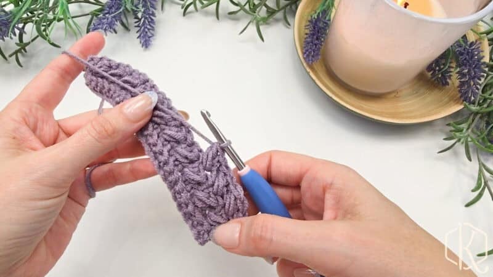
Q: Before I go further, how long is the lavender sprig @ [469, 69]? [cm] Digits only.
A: 5.6
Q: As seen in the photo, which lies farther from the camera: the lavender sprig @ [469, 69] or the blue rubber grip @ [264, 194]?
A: lavender sprig
